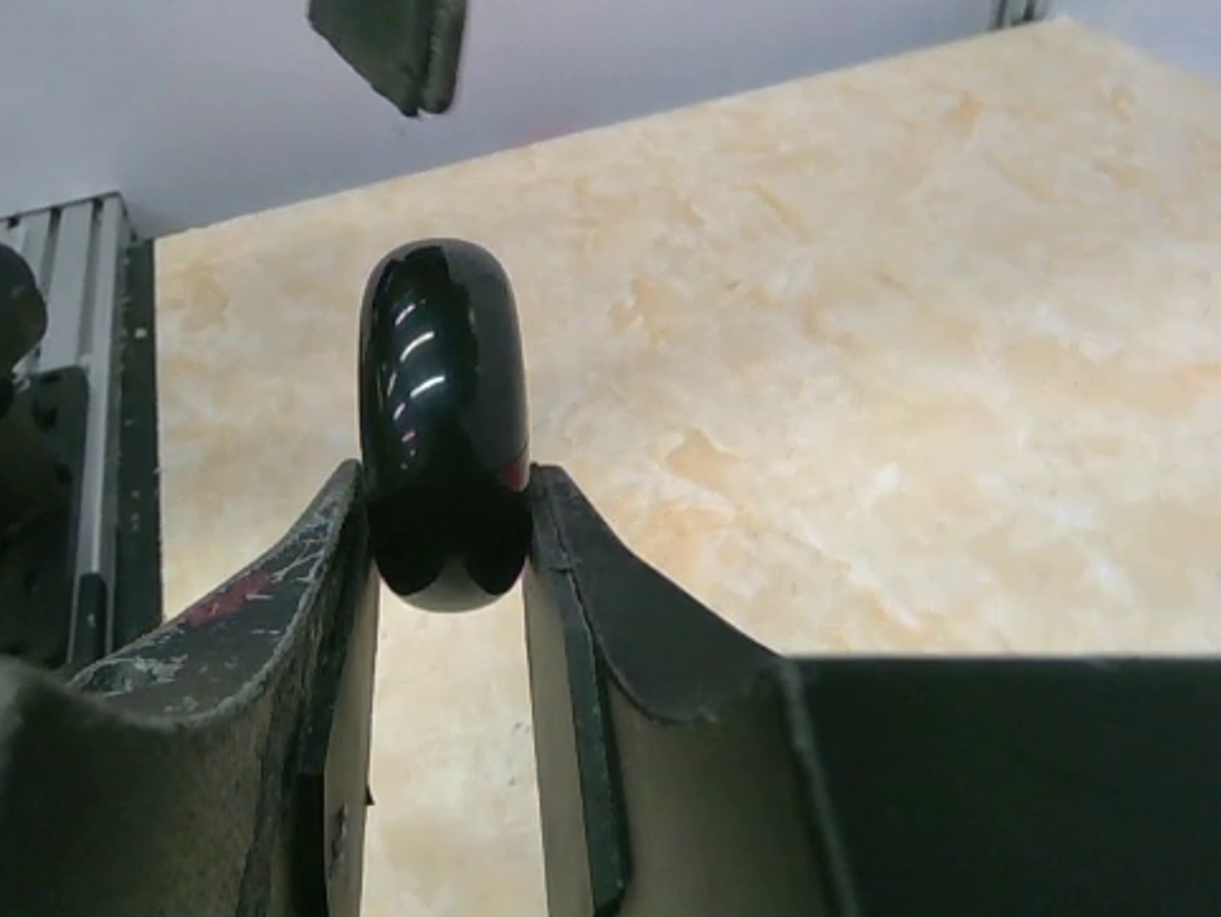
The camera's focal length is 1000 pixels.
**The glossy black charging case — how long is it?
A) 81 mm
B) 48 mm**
B

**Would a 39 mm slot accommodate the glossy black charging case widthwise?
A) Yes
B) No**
A

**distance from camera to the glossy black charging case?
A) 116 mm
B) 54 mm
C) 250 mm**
A

